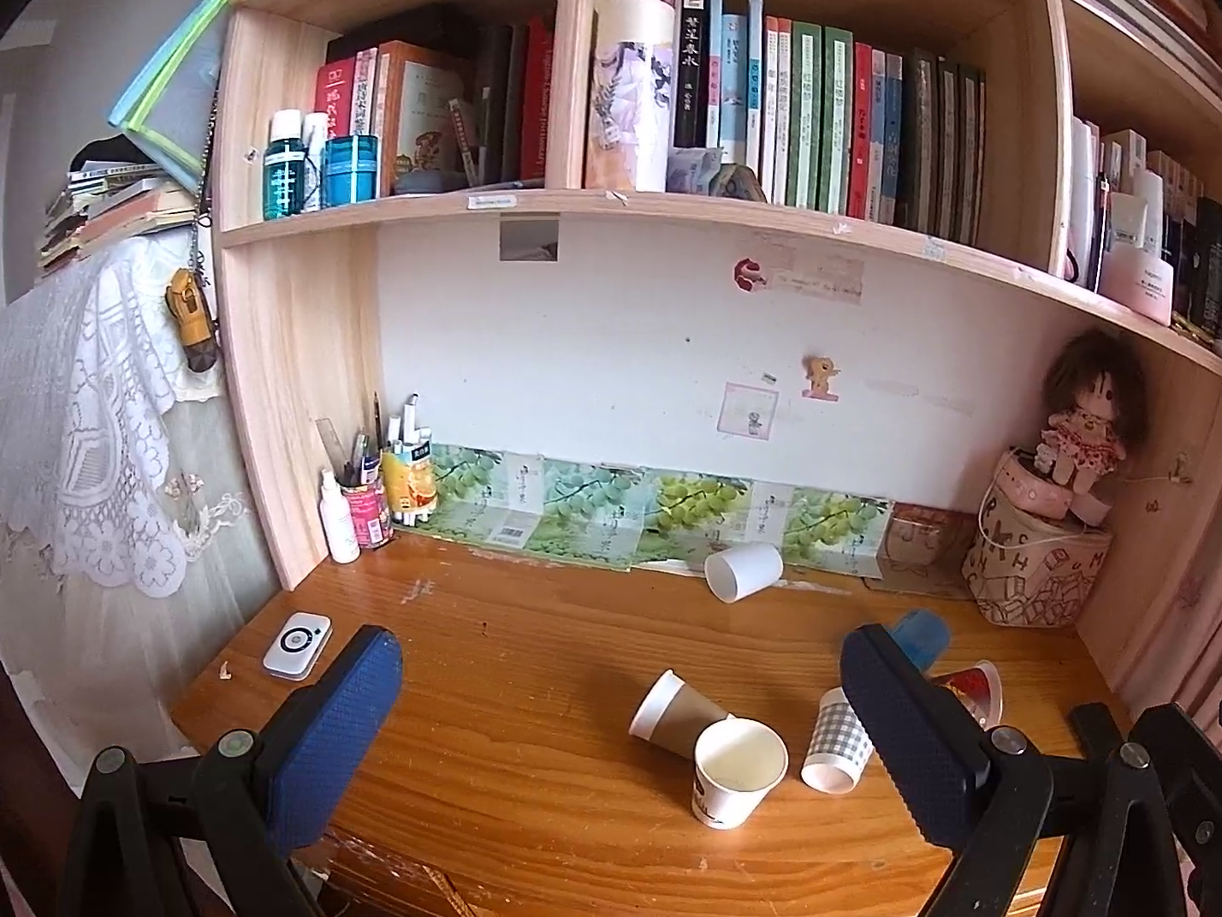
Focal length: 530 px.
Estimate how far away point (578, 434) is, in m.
0.739
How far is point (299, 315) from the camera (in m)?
0.540
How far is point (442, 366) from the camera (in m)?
0.730
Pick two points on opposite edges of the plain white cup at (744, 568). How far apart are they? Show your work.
Real size ≈ 10.2 cm
Endpoints: (707, 585), (779, 553)
Size in the image = √((779 - 707)² + (585 - 553)²) = 79 px
